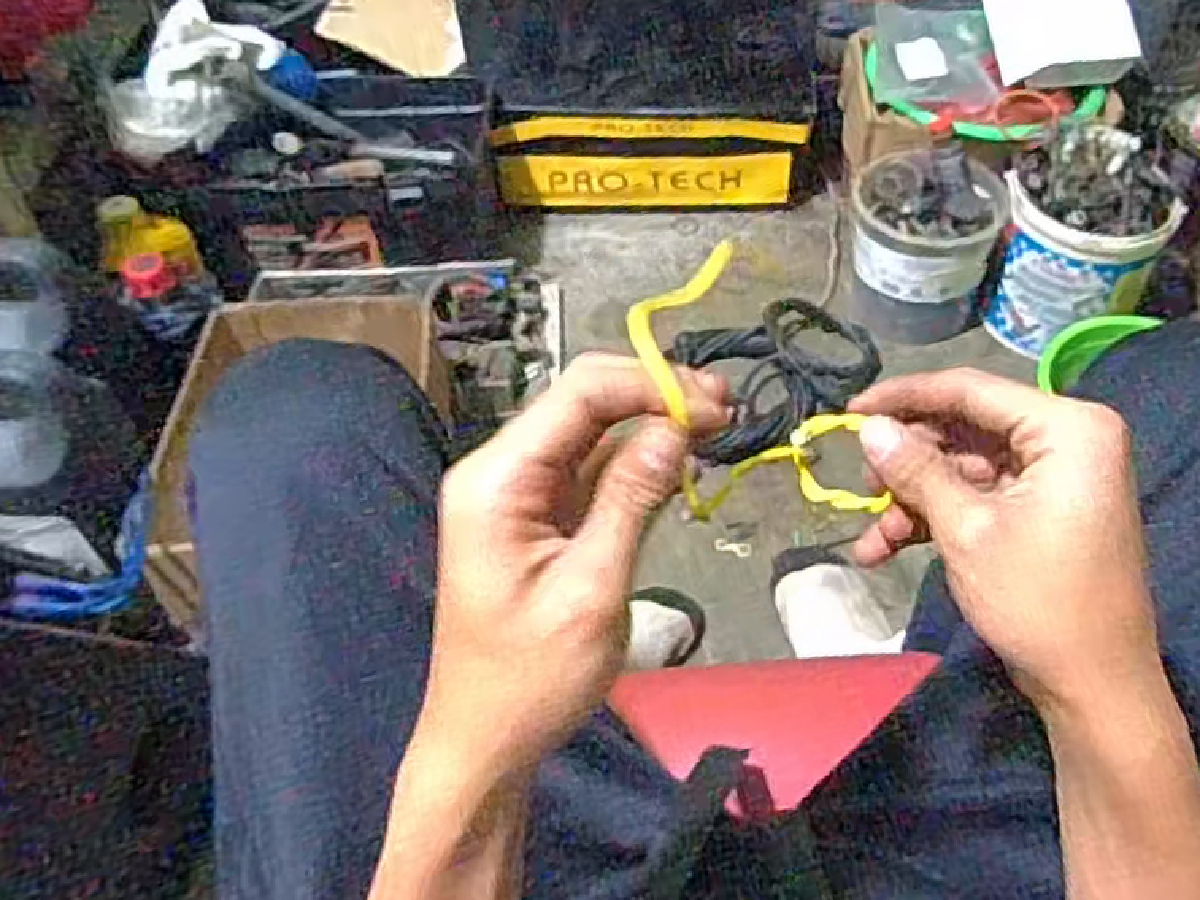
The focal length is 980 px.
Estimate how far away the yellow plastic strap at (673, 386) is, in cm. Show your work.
Edges: (723, 239), (819, 506)
True span ≈ 9.5 cm
Apparent span = sqrt((819 - 723)^2 + (506 - 239)^2) = 284 px
Depth = focal length * true span / apparent span = 980 * 9.5 / 284 = 32.8 cm
